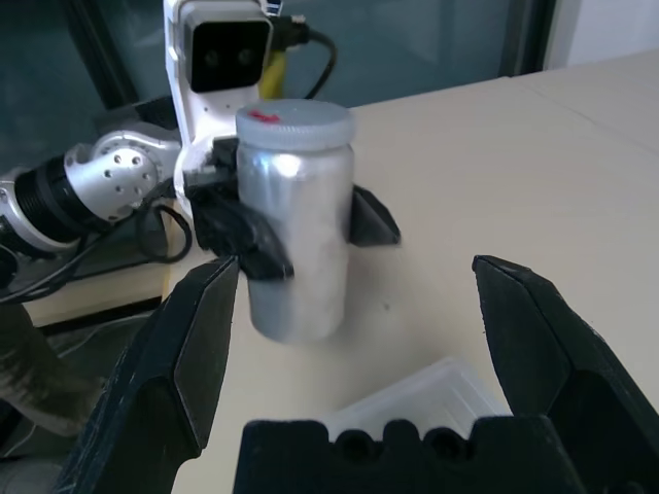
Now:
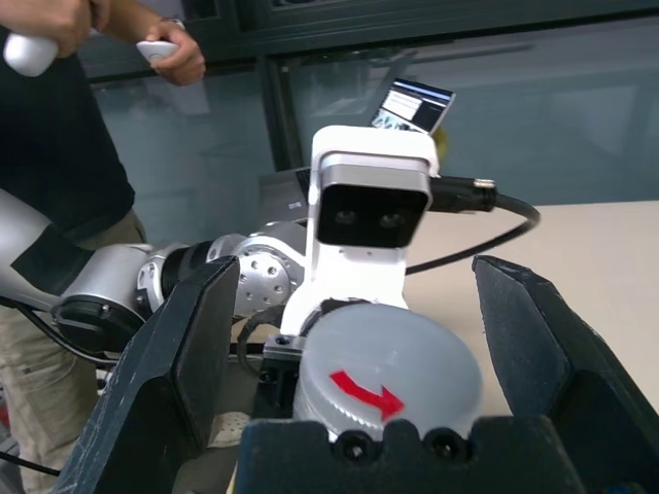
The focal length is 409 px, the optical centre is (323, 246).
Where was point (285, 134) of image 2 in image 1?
[110, 71]
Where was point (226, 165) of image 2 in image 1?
[46, 117]
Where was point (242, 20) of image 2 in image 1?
out of view
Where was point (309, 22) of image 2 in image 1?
out of view
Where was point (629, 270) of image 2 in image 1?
[443, 141]
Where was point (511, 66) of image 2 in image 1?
out of view
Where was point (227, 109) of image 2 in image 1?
[27, 49]
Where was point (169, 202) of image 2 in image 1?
out of view
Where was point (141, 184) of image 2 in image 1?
out of view
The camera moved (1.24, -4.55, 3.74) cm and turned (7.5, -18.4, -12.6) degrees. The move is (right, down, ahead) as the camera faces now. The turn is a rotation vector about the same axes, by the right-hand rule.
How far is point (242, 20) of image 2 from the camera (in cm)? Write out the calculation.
Match in image 1: out of view, so can't triangulate
Depth by eye ≈ 80.3 cm
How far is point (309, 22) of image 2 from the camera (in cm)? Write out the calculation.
Match in image 1: out of view, so can't triangulate
Depth by eye ≈ 78.6 cm
